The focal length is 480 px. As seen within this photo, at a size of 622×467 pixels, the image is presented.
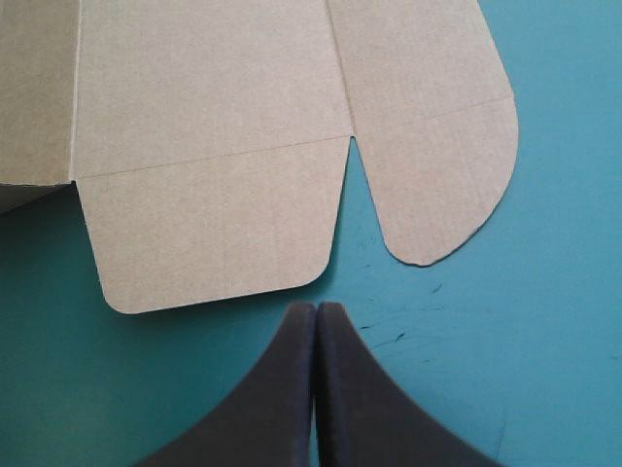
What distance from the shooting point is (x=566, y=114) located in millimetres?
229

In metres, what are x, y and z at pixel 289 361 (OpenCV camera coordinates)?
(-0.004, 0.028, 0.089)

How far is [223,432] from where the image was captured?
0.067m

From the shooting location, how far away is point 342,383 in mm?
82

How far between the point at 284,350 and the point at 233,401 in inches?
0.73

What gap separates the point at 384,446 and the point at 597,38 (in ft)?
0.816

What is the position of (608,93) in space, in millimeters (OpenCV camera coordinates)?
(141, -55, 228)

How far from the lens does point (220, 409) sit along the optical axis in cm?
7.4

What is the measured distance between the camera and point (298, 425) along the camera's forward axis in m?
0.070

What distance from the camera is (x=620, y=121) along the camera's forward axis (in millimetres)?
222

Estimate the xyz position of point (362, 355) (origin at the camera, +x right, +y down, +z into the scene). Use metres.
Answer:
(0.010, 0.028, 0.092)

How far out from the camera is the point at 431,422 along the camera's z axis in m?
0.071

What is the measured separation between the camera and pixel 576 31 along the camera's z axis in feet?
0.799

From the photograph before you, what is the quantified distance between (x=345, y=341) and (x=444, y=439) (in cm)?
3.3

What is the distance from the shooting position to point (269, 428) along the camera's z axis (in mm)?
68
